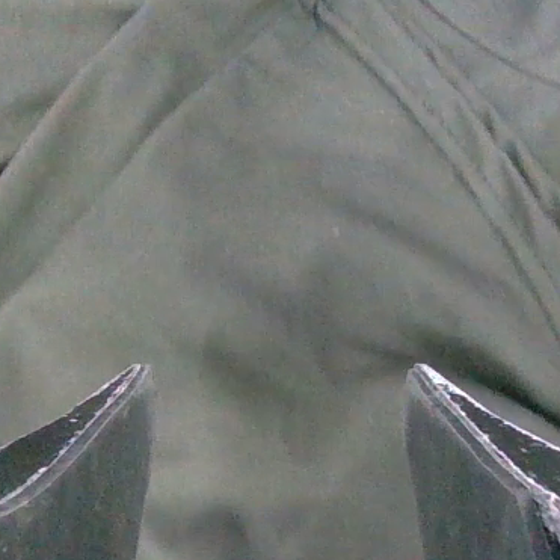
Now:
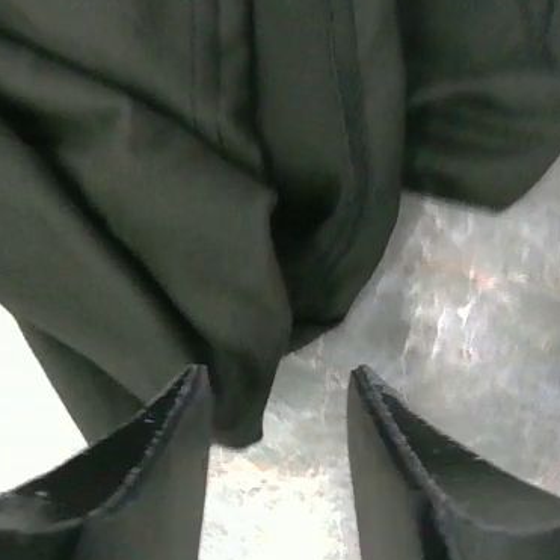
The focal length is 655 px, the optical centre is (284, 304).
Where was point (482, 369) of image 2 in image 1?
out of view
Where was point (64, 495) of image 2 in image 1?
on the gripper
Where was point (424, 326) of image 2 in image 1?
out of view
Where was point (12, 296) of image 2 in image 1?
out of view
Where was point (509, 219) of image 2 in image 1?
out of view
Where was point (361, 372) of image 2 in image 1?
on the gripper
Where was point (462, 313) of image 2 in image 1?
out of view
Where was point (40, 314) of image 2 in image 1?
out of view
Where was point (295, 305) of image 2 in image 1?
out of view
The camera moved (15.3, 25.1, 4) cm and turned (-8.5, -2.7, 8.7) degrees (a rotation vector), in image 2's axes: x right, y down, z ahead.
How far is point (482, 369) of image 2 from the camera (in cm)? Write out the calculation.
Same point in image 1: out of view, so can't triangulate
Depth by eye ≈ 19.0 cm
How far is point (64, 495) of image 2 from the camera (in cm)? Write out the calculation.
Same point in image 1: it moves with the camera, so can't triangulate
Depth by eye ≈ 7.6 cm
